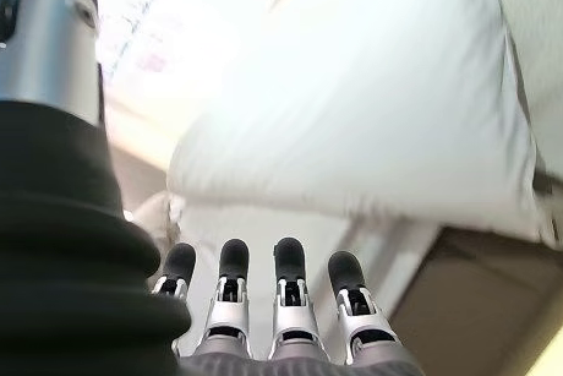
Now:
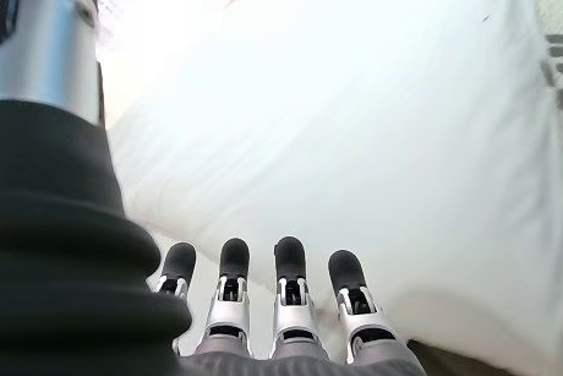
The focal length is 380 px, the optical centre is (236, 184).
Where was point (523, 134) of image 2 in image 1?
[485, 68]
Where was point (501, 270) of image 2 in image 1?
[476, 163]
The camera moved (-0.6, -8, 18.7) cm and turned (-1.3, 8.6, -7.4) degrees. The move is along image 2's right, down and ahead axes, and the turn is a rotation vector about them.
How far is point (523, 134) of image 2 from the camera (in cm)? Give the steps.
Same point in image 1: (485, 68)
Lens distortion: too large to triangulate
Estimated depth ≈ 37.5 cm
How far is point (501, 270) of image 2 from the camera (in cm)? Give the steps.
Same point in image 1: (476, 163)
Lens distortion: too large to triangulate
Estimated depth ≈ 34.7 cm
